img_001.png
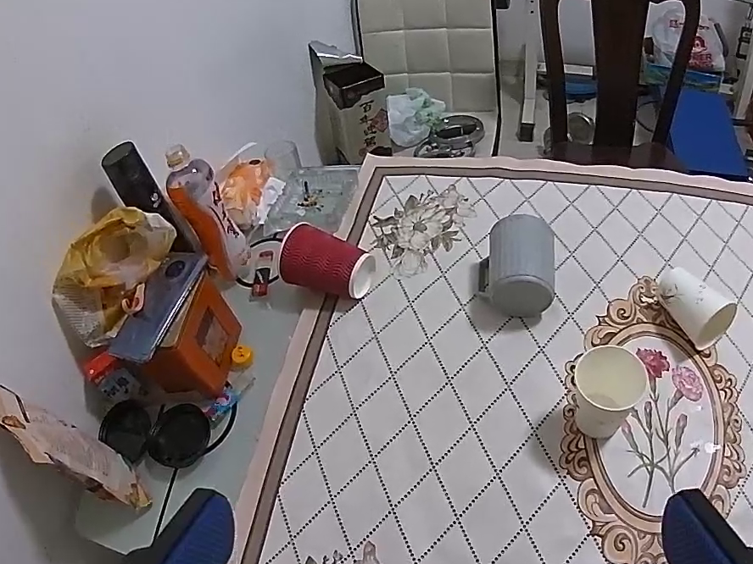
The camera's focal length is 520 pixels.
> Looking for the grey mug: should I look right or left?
right
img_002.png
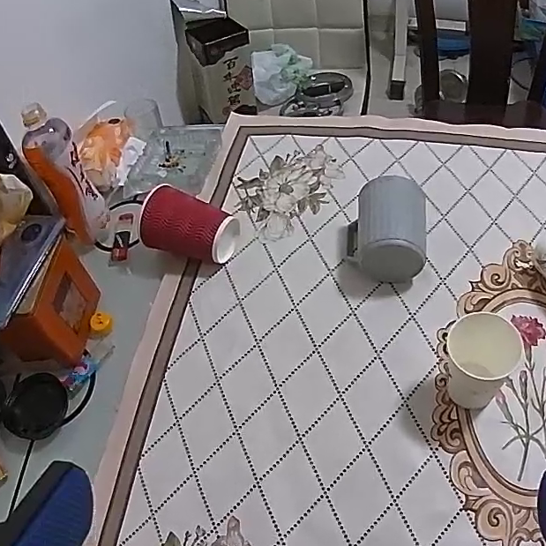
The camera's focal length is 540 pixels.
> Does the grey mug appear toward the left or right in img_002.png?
right
